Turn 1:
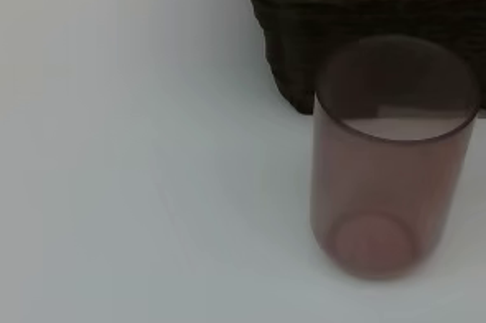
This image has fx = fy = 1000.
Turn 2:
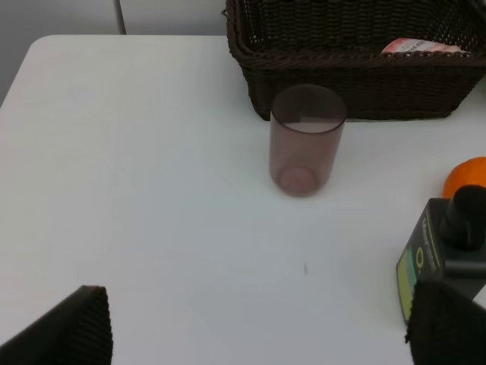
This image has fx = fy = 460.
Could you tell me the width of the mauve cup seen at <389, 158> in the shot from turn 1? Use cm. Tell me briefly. Around 6.2 centimeters, I'd say.
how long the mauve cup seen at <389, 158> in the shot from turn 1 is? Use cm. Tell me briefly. 11.0 centimeters.
